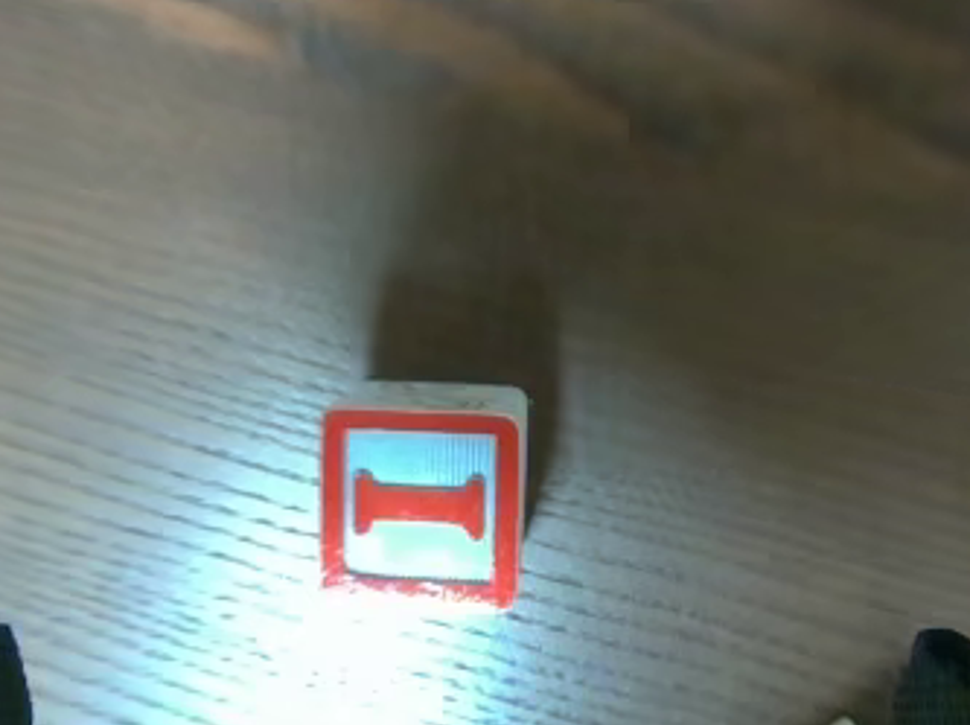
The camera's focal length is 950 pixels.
Question: How far would my fingertips travel in a straight line to get to the block at [420, 441]? Reply in plain English.
Answer: The gap from the gripper tips to the block at [420, 441] is around 4.7 centimetres.

